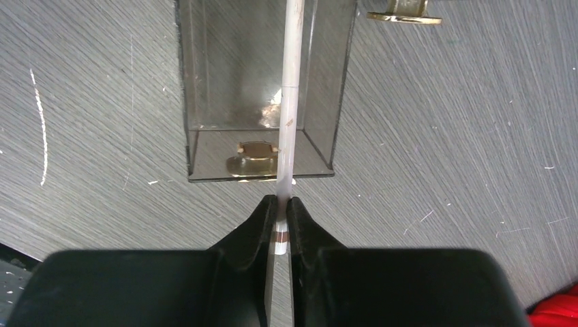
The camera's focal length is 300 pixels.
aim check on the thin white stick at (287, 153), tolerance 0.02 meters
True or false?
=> false
